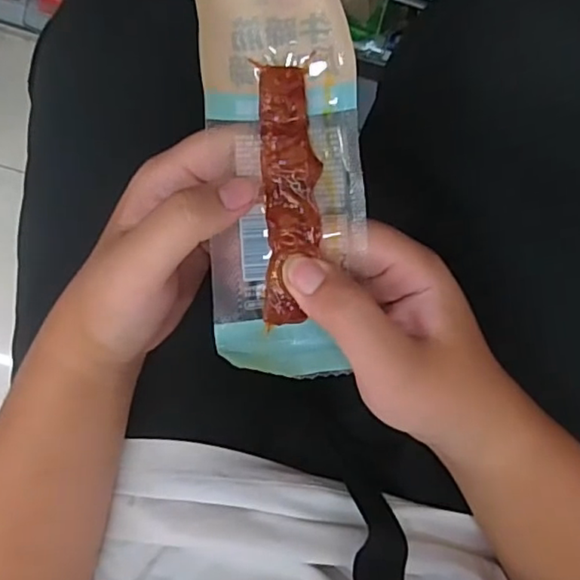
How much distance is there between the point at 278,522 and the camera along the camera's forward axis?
0.317 meters

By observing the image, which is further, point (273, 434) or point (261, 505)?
point (273, 434)

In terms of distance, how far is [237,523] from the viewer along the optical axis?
1.055 ft

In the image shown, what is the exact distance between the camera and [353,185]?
0.805 ft

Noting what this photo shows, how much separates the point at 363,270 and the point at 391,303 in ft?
0.068

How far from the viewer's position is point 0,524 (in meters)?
0.274

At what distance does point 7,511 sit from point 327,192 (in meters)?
0.208

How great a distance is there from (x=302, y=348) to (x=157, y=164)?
0.341ft

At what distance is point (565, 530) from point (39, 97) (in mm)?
382

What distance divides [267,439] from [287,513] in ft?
0.156

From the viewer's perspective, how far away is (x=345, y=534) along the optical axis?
12.14 inches

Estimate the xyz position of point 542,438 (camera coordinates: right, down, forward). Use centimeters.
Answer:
(11.4, 6.7, 27.5)

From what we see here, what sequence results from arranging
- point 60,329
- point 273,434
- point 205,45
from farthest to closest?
point 273,434
point 60,329
point 205,45

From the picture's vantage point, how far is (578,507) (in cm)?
27.6

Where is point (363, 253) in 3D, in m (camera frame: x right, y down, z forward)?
(0.031, -0.016, 0.249)

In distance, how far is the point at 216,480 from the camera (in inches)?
12.68

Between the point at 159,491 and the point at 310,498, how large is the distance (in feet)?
0.268

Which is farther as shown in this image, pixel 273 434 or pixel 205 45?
pixel 273 434

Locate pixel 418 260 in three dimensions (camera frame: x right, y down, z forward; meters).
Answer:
(0.055, -0.013, 0.252)

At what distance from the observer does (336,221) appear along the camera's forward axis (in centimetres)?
25.0

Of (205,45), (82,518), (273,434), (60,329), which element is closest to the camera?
(205,45)

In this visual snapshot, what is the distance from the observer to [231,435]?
347 millimetres

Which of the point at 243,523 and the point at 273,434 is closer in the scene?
the point at 243,523
